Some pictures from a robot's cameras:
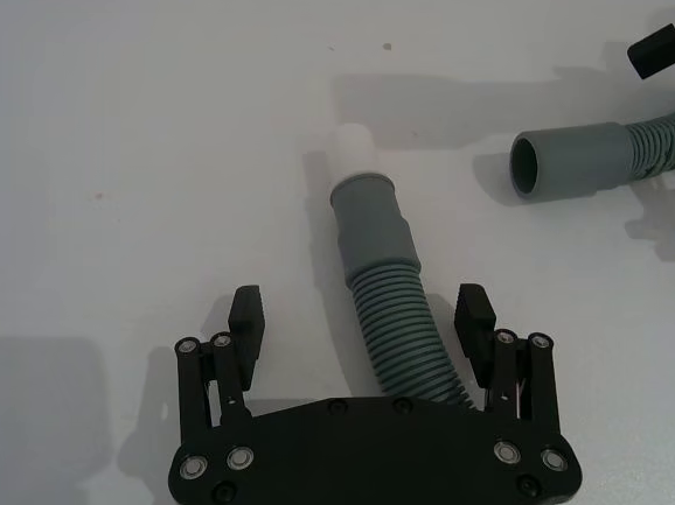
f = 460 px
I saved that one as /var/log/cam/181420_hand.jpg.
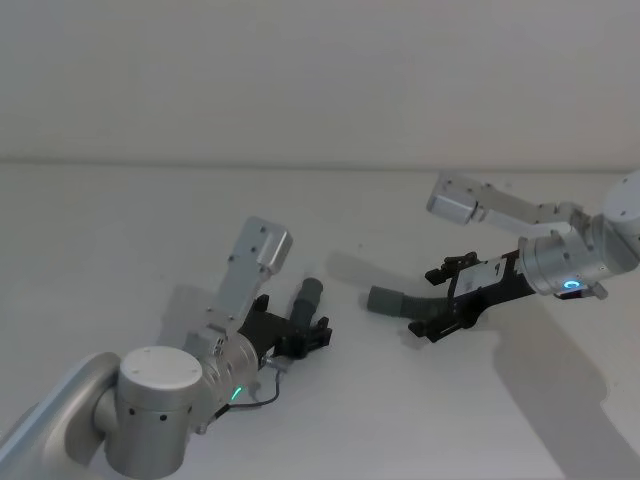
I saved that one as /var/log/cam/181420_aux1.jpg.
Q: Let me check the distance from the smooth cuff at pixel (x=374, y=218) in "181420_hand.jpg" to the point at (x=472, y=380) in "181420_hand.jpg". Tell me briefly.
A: Approximately 0.063 m.
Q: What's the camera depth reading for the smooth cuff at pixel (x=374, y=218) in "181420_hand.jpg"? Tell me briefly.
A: 0.135 m from the camera.
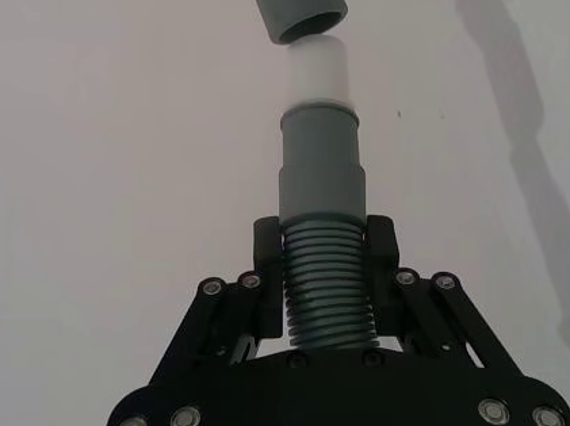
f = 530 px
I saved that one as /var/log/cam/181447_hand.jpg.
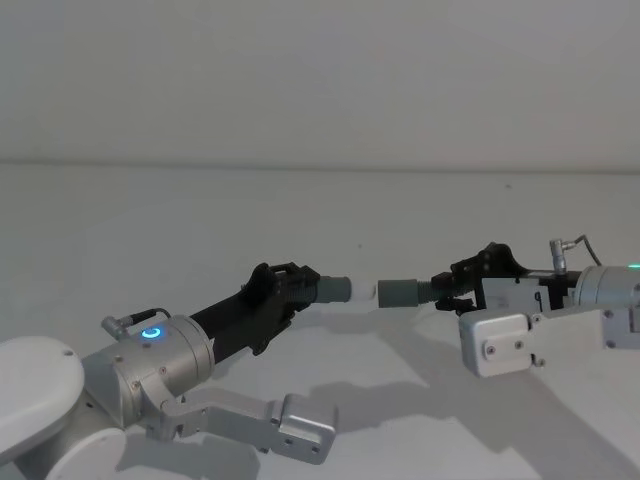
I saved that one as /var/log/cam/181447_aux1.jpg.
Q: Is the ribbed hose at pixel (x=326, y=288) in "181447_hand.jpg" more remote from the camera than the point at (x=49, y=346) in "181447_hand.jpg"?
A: no
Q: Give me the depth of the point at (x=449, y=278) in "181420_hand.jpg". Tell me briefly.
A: Roughly 0.152 m from the viewpoint.
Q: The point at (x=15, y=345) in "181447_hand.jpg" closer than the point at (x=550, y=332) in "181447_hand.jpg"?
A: no
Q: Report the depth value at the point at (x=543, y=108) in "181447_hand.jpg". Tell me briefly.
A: Depth: 0.183 m.
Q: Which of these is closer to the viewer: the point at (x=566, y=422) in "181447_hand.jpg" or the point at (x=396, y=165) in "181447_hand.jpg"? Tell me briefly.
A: The point at (x=566, y=422) in "181447_hand.jpg" is closest.
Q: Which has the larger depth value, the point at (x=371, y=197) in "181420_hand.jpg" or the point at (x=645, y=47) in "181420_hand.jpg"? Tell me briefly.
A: The point at (x=645, y=47) in "181420_hand.jpg".
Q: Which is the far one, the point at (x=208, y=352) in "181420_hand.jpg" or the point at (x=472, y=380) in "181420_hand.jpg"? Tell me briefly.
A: The point at (x=472, y=380) in "181420_hand.jpg" is the more distant one.
